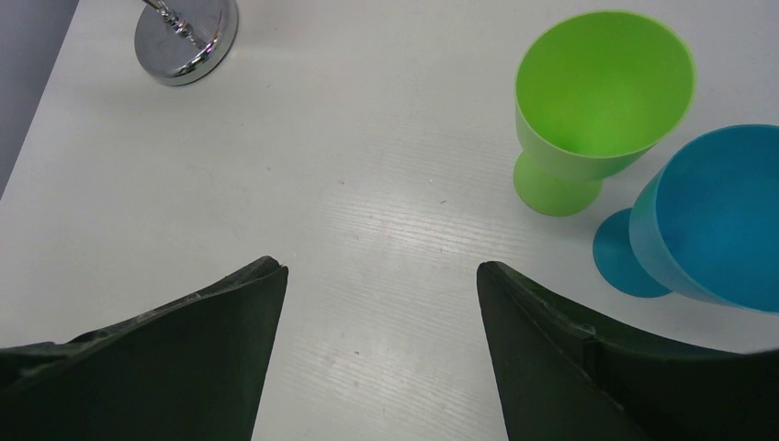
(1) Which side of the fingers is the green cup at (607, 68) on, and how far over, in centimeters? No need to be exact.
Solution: 13 centimeters right.
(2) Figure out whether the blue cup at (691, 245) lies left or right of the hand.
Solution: Right.
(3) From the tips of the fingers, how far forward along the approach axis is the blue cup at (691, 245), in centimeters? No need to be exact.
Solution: 7 centimeters.
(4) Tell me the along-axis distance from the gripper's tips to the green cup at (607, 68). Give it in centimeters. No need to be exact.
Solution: 13 centimeters.
